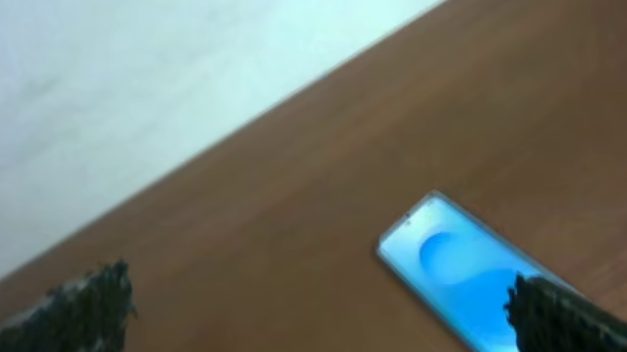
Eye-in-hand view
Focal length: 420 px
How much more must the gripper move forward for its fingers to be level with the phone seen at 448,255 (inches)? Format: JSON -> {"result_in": 7.5}
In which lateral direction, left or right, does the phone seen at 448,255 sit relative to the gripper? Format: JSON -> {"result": "right"}
